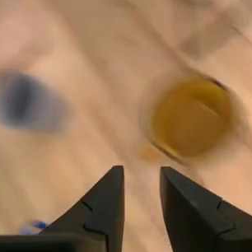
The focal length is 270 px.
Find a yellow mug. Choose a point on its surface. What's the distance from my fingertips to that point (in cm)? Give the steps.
Where the fingertips would meet: at (149, 179), depth ≈ 10.9 cm
Yellow mug: at (190, 117), depth ≈ 41.8 cm
Forward = object depth - fingertip depth = 41.8 - 10.9 = 30.9 cm
Right of the fingertips ≈ 9.3 cm
Down from the fingertips ≈ -4.3 cm
Total distance = √(forward² + right² + down²) = √(30.9² + 9.3² + (-4.3)²) = 32.6 cm
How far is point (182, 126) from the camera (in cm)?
41.9
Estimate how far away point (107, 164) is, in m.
0.44
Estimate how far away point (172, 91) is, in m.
0.43
